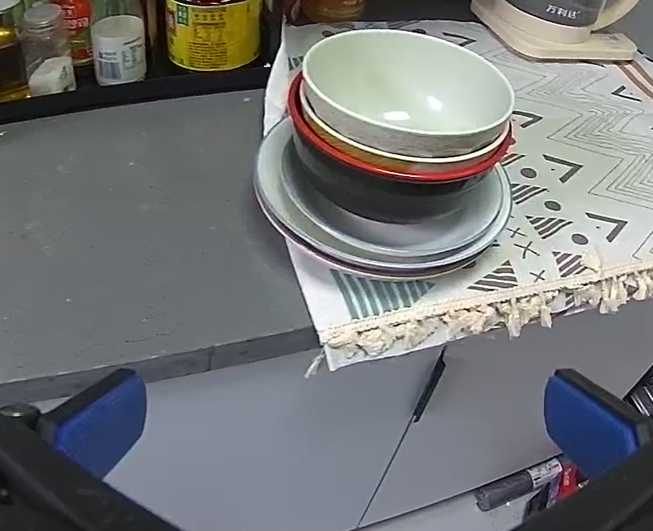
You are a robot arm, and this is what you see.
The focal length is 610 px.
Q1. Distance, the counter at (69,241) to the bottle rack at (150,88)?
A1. 0.201m

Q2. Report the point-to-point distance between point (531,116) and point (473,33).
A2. 0.190m

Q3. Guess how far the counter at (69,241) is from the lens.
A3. 0.453m

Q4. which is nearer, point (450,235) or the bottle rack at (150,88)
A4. Point (450,235)

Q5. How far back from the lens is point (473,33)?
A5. 0.749m

